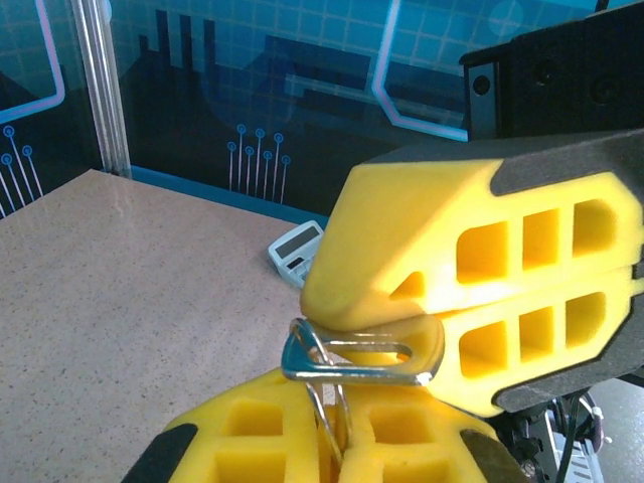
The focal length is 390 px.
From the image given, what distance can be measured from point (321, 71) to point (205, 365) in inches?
18.63

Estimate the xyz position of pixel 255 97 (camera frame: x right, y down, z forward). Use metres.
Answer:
(-0.116, -0.250, 0.681)

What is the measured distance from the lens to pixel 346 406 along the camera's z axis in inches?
2.70

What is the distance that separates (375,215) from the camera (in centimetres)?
7.1

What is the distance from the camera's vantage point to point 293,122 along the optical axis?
0.69 metres

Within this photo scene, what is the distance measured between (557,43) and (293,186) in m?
0.68

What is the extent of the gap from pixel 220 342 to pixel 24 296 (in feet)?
0.87

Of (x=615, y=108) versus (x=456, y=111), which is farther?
(x=456, y=111)

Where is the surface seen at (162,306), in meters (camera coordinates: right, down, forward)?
(-0.214, 0.088, 0.523)

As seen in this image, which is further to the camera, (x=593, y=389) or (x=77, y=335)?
(x=593, y=389)

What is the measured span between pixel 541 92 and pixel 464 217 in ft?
0.21

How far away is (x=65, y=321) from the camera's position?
1.575 ft

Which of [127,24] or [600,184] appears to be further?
[127,24]

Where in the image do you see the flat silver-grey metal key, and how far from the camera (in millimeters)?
[352, 375], 60 millimeters

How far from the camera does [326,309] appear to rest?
0.222ft

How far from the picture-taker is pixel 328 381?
6.1 centimetres

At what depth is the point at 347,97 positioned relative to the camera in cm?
64.2

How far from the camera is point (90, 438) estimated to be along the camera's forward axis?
37.8 centimetres
